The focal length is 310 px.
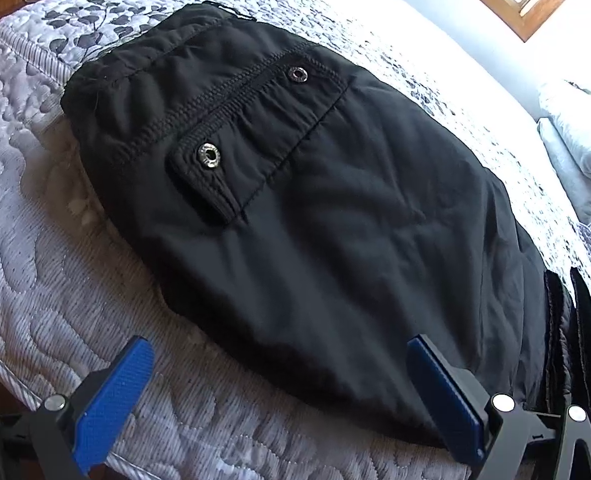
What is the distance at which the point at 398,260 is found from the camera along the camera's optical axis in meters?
0.167

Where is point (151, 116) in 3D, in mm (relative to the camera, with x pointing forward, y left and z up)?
(130, 69, 61)

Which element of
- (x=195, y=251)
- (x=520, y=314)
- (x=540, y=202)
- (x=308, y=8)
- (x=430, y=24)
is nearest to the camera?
(x=195, y=251)

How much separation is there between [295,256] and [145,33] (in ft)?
0.616

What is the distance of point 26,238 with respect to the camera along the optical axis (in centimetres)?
11.5

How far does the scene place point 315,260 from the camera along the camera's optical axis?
0.154 metres

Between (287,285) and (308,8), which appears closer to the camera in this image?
(287,285)

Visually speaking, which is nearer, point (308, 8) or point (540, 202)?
point (308, 8)

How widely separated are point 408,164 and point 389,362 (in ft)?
0.399

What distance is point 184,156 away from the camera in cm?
13.1

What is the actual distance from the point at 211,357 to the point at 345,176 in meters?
0.120

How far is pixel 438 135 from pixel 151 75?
0.195 metres

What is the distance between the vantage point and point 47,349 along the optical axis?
10.3 cm

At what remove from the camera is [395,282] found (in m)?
0.161

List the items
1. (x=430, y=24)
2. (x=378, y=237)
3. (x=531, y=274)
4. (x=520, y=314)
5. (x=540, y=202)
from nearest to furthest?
(x=378, y=237) → (x=520, y=314) → (x=531, y=274) → (x=540, y=202) → (x=430, y=24)

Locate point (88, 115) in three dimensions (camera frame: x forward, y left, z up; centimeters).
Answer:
(12.0, 10.2, 6.4)

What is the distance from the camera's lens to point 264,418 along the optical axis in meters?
0.135

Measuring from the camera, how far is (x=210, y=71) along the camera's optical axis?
0.158 metres

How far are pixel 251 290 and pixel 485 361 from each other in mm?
165

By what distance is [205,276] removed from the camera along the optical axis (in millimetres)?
124

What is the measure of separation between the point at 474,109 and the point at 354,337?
0.716 m

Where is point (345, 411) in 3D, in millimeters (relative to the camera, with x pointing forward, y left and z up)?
(134, -26, -84)

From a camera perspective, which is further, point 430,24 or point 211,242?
point 430,24
